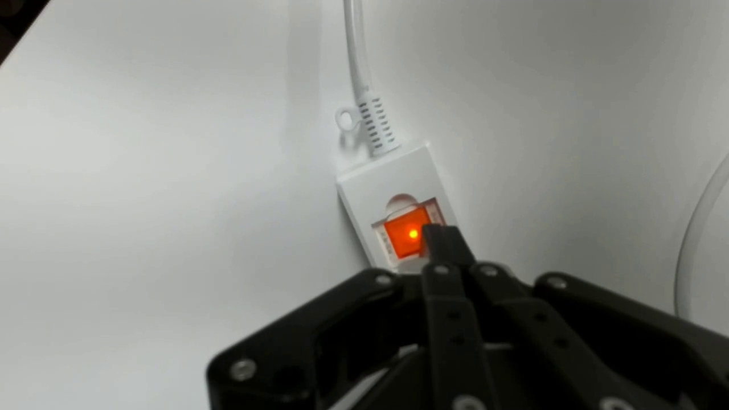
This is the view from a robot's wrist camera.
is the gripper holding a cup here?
No, there's no cup in view.
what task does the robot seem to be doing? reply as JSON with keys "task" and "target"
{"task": "pressing or toggling a switch", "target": "lit orange rocker switch on the white box"}
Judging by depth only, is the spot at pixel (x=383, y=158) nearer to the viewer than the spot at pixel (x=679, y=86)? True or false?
True.
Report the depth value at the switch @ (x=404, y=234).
0.197 m.
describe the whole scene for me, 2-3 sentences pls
A black gripper reaches in from the bottom of the frame toward a white power strip or switched outlet box on a plain white surface. The box has a glowing orange rocker switch and a white cord running from its top end. Another white cable curves along the right edge.
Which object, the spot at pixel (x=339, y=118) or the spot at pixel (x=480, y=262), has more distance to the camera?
The spot at pixel (x=339, y=118).
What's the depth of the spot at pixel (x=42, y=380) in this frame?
0.246 m.
